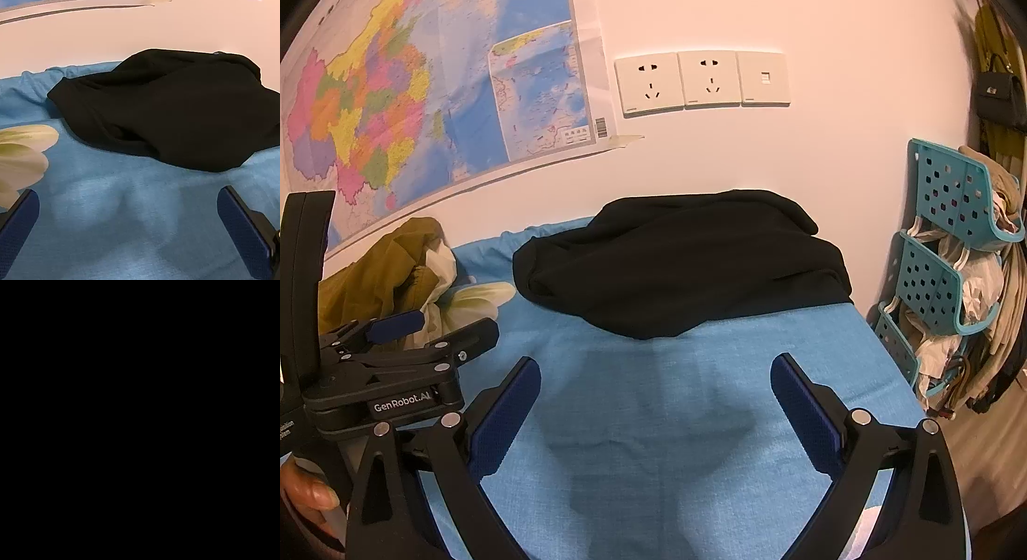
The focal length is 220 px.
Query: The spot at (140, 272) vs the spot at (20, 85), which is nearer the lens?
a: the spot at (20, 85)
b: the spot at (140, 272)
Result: b: the spot at (140, 272)
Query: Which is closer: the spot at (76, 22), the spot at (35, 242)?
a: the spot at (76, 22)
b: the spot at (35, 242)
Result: b: the spot at (35, 242)
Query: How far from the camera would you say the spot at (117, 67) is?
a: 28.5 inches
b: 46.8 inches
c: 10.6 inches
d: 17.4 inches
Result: c: 10.6 inches
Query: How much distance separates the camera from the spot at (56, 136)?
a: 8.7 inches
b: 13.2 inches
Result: a: 8.7 inches
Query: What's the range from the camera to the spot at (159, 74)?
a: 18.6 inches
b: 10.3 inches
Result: b: 10.3 inches
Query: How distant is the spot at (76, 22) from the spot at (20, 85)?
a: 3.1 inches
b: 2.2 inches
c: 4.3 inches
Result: c: 4.3 inches
